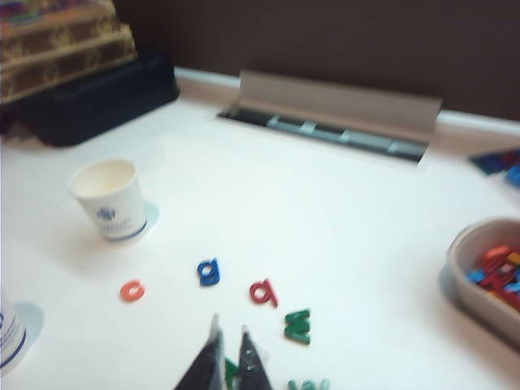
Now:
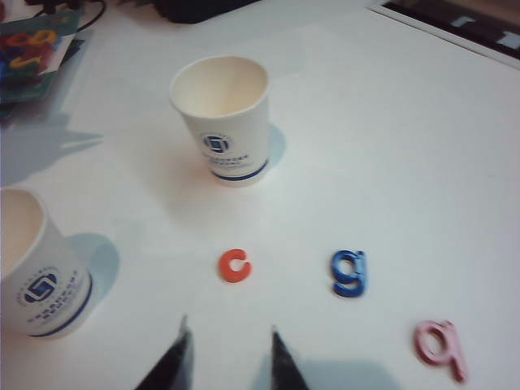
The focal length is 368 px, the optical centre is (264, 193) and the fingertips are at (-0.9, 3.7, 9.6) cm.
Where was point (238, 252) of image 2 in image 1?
[134, 282]
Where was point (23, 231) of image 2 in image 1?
out of view
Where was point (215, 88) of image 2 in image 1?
[100, 182]
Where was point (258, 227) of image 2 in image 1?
[146, 264]
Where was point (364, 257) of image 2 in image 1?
[217, 261]
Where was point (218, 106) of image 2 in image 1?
[103, 189]
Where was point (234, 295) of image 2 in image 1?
[136, 308]
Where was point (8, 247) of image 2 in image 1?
out of view
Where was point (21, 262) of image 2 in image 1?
out of view
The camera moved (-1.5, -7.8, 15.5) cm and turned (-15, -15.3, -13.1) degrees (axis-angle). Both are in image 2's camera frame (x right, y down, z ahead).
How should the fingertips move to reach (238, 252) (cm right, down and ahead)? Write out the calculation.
Same point in image 1: (134, 282)
Lens distortion: small
With the camera's turn undone = (134, 282) rotated by (15, 15.3, 13.1) degrees = (234, 164)
Parallax in y = 164 − 252 = -88 px
Pixels from centre = 164 − 193 = -29 px
Depth = (focal length × move down − pixels from centre × move ahead) / parallax = (368 × (-7.8) − (-29) × 15.5) / (-88) = (-2870.4 − (-449.5)) / (-88) = -2420.9 / (-88) = 27.5 cm
Right of the camera = (x − centre x) × depth / focal length = (238 − 264) × 27.5 / 368 = -1.9 cm
Down from the camera = (y − centre y) × depth / focal length = (252 − 193) × 27.5 / 368 = 4.4 cm
From the fingertips = (right, down, depth) − fingertips = (-1.9, 4.4, 27.5) − (-0.9, 3.7, 9.6) = (-1.0, 0.7, 17.9) cm
Between the fingers? no
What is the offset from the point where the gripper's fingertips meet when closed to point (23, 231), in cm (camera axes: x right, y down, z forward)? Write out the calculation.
Same point in image 1: out of view, so can't triangulate
Depth ≈ 24.1 cm
Right of the camera ≈ -15.6 cm
Down from the camera ≈ 2.4 cm
From the fingertips = (right, down, depth) − fingertips = (-15.6, 2.4, 24.1) − (-0.9, 3.7, 9.6) = (-14.7, -1.3, 14.5) cm
Between the fingers? no
